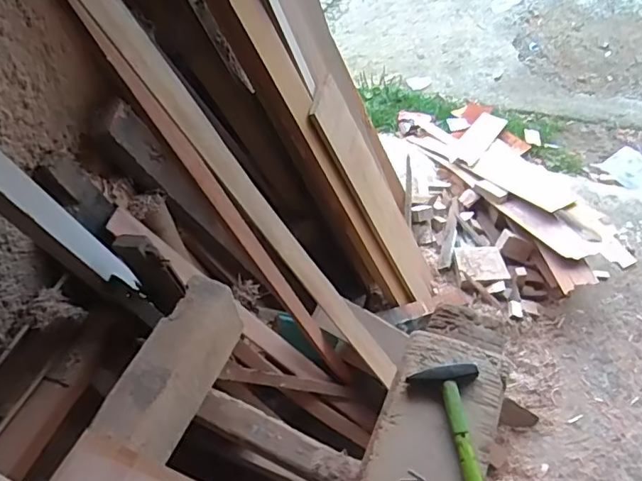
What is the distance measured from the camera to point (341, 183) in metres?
1.12

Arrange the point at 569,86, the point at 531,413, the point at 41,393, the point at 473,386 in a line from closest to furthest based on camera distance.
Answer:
1. the point at 473,386
2. the point at 41,393
3. the point at 531,413
4. the point at 569,86

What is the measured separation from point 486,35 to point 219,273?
6.741 ft

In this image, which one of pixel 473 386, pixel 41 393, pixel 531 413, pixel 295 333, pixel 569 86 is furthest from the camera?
pixel 569 86

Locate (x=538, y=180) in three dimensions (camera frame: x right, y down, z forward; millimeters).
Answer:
(729, -201, 1731)

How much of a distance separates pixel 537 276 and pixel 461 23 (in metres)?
1.68

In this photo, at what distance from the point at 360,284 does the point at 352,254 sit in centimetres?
16.1

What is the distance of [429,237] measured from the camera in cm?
160.2

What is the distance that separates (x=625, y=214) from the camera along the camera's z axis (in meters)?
1.66

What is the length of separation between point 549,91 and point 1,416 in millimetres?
2217

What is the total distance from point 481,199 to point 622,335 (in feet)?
1.89

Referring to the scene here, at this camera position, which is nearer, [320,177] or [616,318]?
[320,177]

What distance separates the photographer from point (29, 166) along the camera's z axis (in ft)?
2.74

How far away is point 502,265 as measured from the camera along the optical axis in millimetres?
1508

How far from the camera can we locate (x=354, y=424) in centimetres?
111.3

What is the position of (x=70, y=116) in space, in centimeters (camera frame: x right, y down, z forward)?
(-40.1, -19.9, 88.3)

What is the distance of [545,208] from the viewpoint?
59.66 inches

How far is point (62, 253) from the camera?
0.75m

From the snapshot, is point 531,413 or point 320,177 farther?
point 531,413

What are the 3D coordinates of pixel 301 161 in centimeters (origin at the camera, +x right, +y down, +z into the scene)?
(-4.0, -16.6, 111.8)

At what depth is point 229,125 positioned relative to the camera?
1.08 meters

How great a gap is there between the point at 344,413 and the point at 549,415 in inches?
22.02

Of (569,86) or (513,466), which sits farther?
(569,86)
